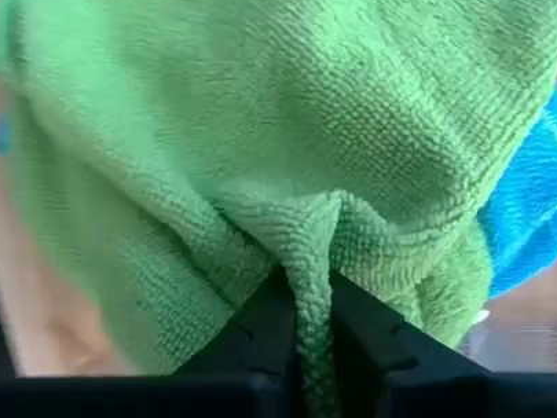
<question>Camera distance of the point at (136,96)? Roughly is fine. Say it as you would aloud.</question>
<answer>Five inches</answer>
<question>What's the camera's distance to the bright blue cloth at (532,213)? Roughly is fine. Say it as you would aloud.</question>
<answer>Five inches</answer>
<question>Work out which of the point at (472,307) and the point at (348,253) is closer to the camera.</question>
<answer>The point at (348,253)</answer>
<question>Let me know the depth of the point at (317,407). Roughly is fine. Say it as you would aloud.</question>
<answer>Three inches</answer>
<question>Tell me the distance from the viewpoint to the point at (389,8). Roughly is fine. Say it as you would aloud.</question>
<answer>Five inches</answer>
